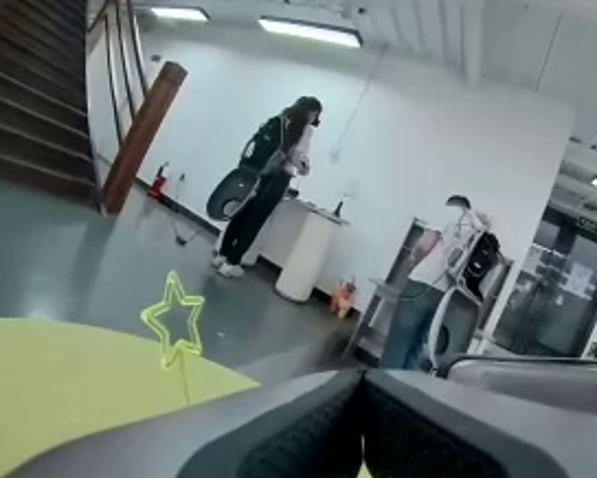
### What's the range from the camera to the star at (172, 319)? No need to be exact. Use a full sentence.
The distance between the camera and the star at (172, 319) comes out to 1.6 meters.

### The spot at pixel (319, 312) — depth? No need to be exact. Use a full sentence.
Relative to the camera, the spot at pixel (319, 312) sits at a depth of 2.7 meters.

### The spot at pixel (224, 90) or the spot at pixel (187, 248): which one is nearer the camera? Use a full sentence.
Checking the spot at pixel (224, 90) against the spot at pixel (187, 248), the one with less depth is the spot at pixel (187, 248).

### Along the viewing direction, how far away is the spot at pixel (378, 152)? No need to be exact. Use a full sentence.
From the look of it, the spot at pixel (378, 152) is 2.8 meters from the camera.

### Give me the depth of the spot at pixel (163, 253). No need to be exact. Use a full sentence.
Along the camera's viewing axis, the spot at pixel (163, 253) is 2.3 meters out.

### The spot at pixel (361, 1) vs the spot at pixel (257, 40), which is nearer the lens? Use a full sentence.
Looking at the spot at pixel (361, 1) and the spot at pixel (257, 40), what sits nearer the lens is the spot at pixel (361, 1).

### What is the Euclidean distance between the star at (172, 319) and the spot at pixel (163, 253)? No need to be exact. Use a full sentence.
A string stretched from the star at (172, 319) to the spot at pixel (163, 253) would measure 0.9 meters.

